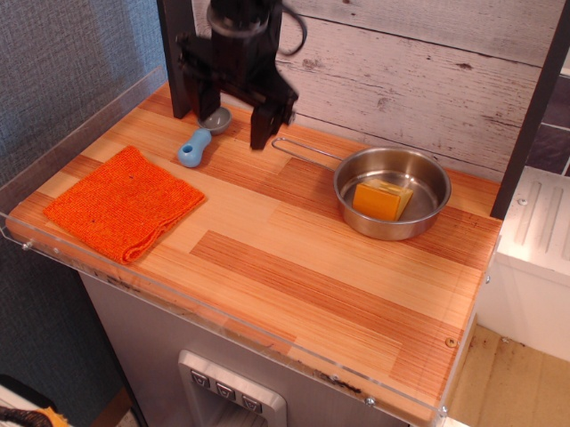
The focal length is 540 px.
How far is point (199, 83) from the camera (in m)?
0.411
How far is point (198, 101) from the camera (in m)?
0.425
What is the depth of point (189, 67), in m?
0.408
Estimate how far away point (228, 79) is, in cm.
38.6
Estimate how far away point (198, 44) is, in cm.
40.1
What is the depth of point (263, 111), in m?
0.391
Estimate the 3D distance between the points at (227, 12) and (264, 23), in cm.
2.5
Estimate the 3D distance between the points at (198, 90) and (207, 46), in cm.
3.4
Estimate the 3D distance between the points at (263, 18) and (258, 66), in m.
0.043
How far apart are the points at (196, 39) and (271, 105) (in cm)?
7.7
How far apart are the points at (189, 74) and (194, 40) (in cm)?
2.5
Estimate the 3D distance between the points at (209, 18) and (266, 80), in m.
0.061
